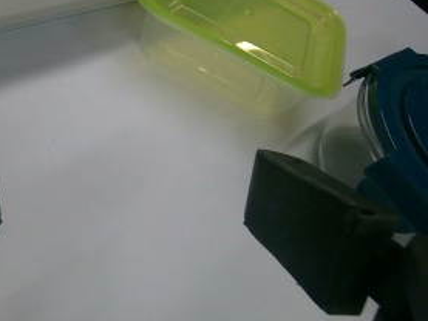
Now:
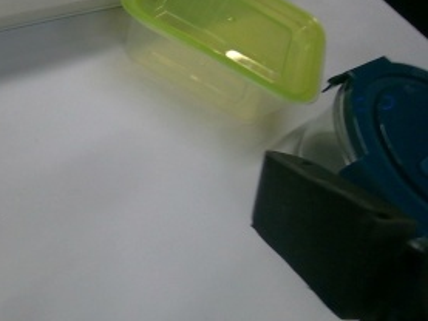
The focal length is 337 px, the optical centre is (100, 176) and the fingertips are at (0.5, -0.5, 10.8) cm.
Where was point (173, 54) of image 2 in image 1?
[189, 50]
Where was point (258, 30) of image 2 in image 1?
[276, 23]
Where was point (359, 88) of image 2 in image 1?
[383, 81]
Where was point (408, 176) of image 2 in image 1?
out of view
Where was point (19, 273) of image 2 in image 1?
[27, 269]
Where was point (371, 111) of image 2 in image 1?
[398, 105]
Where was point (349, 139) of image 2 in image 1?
[376, 134]
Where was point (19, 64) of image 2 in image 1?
[31, 62]
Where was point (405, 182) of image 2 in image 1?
out of view
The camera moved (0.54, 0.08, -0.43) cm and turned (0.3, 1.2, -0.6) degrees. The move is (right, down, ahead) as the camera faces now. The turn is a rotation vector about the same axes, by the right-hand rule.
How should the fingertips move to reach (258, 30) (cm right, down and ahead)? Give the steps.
Same point in image 1: (276, 23)
Lens distortion: small
Without the rotation = (276, 23) rotated by (-0.3, -1.2, 0.6) degrees = (268, 29)
Parallax in x = 268 - 258 = 10 px
Pixels from centre = 268 - 100 = 168 px
Depth = (focal length · move right - pixels from centre · move ahead) / parallax = (337 · 0.54 - 168 · (-0.43)) / 10 = (181.98 - (-72.24)) / 10 = 254.22 / 10 = 25.4 cm
Right of the camera ≈ 12.1 cm
Down from the camera ≈ -11.2 cm
Offset = (right, down, depth) - fingertips = (12.1, -11.2, 25.4) - (0.5, -0.5, 10.8) = (11.6, -10.7, 14.6) cm
Would closing now pinch that exact spot? no
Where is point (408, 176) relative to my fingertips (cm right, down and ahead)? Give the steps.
Same point in image 1: out of view, so can't triangulate
Depth by eye ≈ 18.9 cm
Right of the camera ≈ 17.5 cm
Down from the camera ≈ 0.0 cm
Offset = (right, down, depth) - fingertips = (17.5, 0.0, 18.9) - (0.5, -0.5, 10.8) = (17.0, 0.5, 8.1) cm
Would closing now pinch that exact spot? no
